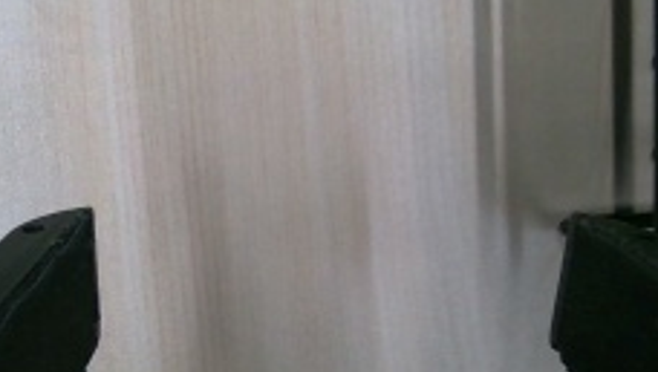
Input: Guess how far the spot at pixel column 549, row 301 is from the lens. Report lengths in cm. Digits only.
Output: 16.4
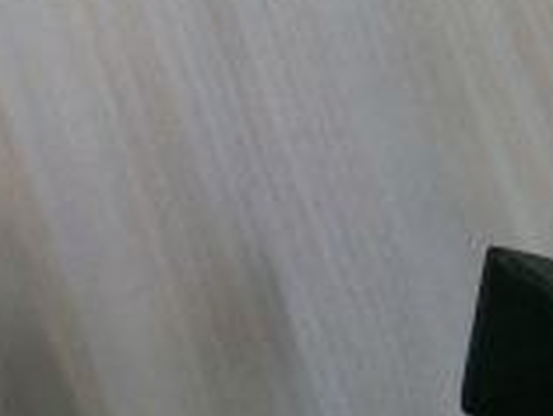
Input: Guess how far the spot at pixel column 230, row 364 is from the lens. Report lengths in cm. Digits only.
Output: 13.5
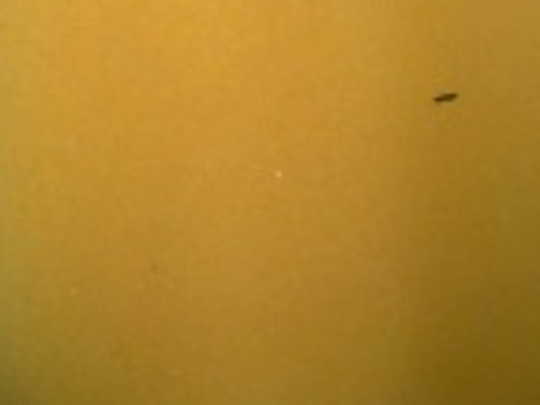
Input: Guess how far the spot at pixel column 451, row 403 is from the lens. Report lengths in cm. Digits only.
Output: 6.1
